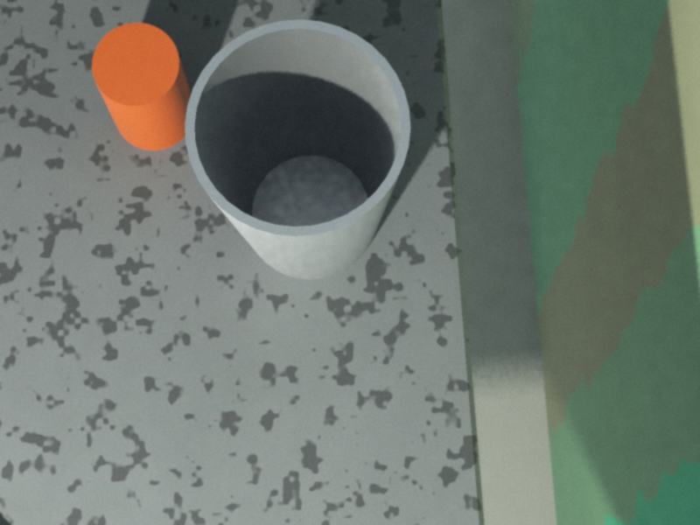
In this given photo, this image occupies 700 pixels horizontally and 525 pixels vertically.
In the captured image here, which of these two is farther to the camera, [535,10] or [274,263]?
[535,10]

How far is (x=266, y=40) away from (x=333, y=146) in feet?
0.300

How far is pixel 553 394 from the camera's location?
151.0 centimetres

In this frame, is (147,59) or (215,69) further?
(147,59)

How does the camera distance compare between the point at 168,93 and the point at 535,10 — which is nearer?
the point at 168,93

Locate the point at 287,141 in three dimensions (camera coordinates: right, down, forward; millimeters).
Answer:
(-22, -44, 665)

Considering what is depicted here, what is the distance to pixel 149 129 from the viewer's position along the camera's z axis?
2.172 feet

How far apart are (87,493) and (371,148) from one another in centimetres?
16.0

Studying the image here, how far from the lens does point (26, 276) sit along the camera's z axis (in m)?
0.678

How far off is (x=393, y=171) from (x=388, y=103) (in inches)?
1.19

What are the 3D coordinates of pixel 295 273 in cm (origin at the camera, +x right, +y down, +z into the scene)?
(-2.0, 0.4, 66.1)

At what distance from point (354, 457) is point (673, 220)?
0.292 meters

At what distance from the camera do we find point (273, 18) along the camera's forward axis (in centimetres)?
69.8

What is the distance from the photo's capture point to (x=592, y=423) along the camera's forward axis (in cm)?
126.2

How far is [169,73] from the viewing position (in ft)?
2.089

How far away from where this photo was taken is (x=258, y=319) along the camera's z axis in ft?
2.206

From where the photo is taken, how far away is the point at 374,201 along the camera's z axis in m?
0.567
